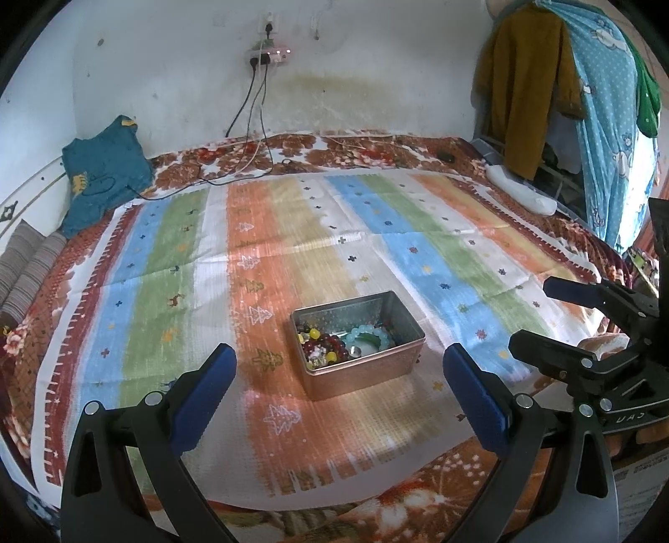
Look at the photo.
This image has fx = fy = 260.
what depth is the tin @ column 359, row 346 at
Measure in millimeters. 341 millimeters.
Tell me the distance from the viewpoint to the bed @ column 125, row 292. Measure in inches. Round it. 14 inches.
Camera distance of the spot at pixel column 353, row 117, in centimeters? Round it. 105 centimeters.
